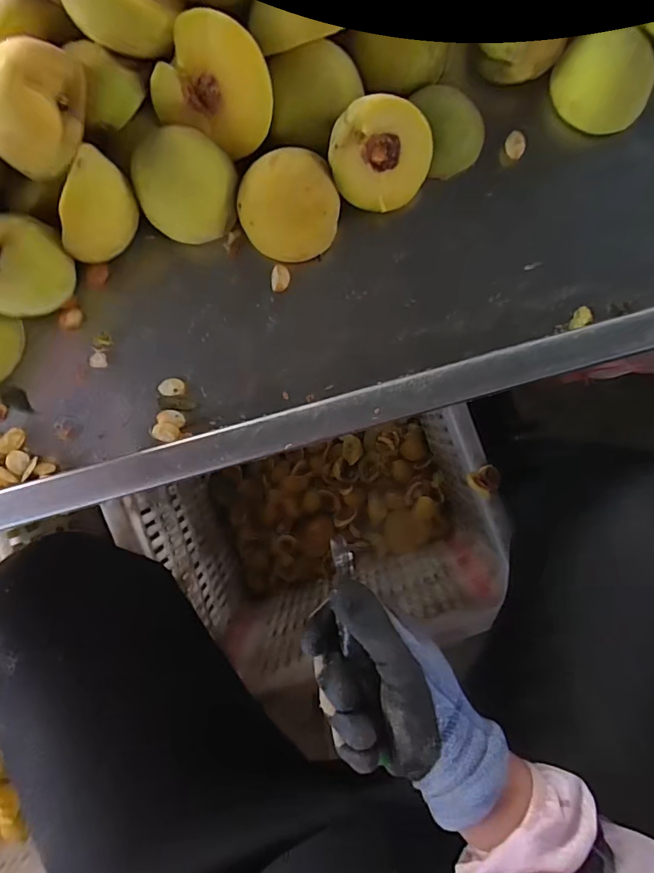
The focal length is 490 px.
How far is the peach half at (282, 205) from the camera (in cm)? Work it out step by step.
Opposite edges: (288, 147), (288, 263)
True span ≈ 7.2 cm
Span in pixels = 263 - 147 = 116 px
Depth = focal length · true span / span in pixels = 490 · 7.2 / 116 = 30.4 cm
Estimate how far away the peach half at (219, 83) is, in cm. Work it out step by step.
Opposite edges: (231, 16), (232, 159)
True span ≈ 8.6 cm
Span in pixels = √((232 - 231)² + (159 - 16)²) = 143 px
Depth = focal length · true span / span in pixels = 490 · 8.6 / 143 = 29.5 cm
